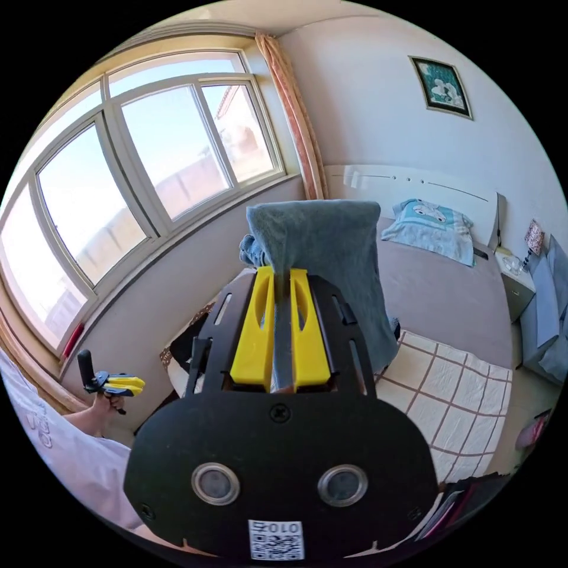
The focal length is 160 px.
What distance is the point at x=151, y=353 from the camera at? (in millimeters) around 937 mm
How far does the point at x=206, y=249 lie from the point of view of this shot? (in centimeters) around 111.6 cm
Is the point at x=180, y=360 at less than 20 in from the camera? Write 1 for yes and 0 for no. 0
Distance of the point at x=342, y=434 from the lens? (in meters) around 0.038 m
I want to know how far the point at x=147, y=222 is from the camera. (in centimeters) around 93.3 cm
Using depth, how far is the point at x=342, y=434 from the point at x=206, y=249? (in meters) around 1.280 m
